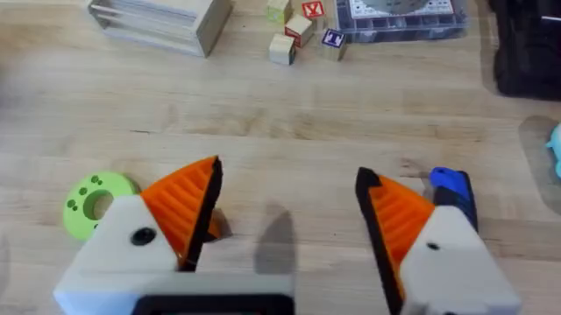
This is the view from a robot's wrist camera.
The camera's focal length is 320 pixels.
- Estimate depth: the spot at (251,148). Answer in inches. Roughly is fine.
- about 17 inches
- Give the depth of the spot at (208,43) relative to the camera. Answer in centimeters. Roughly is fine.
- about 48 centimeters
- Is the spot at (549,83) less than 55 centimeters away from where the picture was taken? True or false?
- true
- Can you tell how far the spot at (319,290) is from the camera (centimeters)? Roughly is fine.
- about 36 centimeters
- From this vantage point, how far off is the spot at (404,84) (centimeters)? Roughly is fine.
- about 46 centimeters
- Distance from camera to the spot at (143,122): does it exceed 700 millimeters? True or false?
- false
